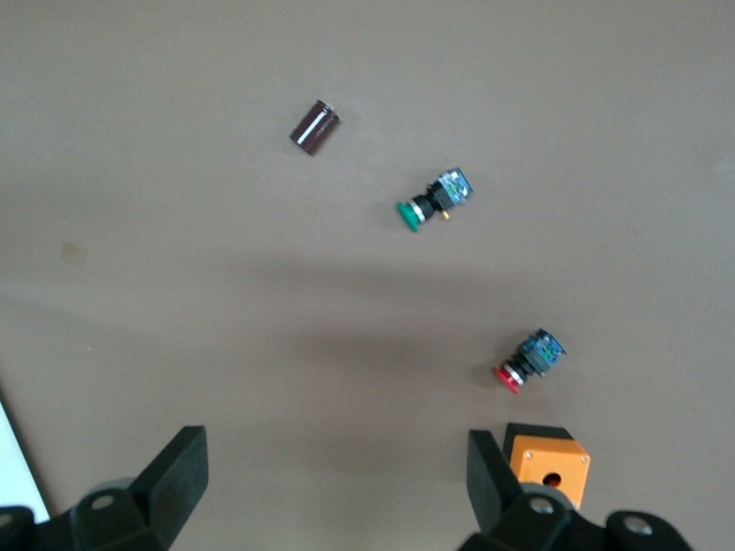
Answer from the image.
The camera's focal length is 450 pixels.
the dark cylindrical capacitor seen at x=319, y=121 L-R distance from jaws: 4.0 centimeters to the left
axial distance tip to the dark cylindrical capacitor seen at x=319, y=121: 32.9 centimeters
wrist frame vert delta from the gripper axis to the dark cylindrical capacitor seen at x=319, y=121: 18.8 centimeters up
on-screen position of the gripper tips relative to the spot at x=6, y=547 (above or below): above
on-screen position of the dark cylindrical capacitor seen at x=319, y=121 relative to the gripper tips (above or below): above
